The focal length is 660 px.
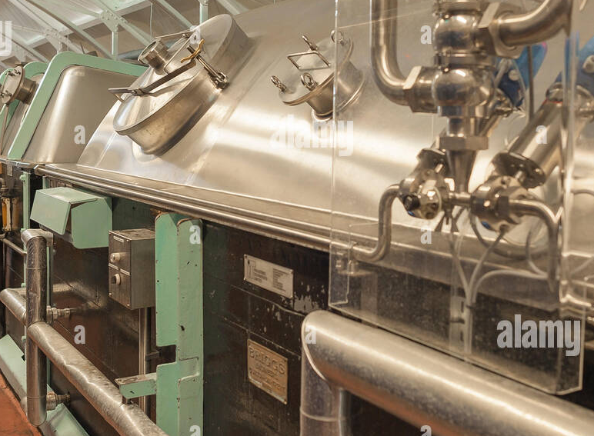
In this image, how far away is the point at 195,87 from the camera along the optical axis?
2112 mm

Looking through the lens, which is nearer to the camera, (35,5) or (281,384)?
(281,384)

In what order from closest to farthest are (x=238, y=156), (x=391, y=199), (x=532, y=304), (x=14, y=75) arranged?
(x=532, y=304) → (x=391, y=199) → (x=238, y=156) → (x=14, y=75)

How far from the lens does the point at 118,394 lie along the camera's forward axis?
5.72 ft

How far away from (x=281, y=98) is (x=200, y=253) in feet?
1.65

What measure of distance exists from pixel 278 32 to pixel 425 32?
1379 millimetres

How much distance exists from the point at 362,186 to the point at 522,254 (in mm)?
348

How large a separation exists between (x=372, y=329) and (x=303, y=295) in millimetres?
412

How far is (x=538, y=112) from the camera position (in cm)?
75

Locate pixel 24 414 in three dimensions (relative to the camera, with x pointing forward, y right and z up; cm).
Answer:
(281, -112, -81)

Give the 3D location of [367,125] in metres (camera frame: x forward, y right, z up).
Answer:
(1.23, 0.13, 0.17)

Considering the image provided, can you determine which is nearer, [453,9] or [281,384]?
[453,9]

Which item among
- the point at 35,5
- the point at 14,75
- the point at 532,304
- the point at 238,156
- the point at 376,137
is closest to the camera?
the point at 532,304

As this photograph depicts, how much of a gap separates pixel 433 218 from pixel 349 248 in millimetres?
190

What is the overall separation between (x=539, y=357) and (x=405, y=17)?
18.8 inches

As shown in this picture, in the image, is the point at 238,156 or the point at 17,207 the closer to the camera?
the point at 238,156

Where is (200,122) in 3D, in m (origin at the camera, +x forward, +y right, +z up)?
(2.12, -0.31, 0.31)

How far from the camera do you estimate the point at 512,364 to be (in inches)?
29.5

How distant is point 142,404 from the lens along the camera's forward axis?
1.84 metres

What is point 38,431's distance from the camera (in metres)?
2.64

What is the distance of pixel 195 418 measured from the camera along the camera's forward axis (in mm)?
1637

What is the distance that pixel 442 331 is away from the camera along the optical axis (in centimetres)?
84

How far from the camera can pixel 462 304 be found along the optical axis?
0.81 meters
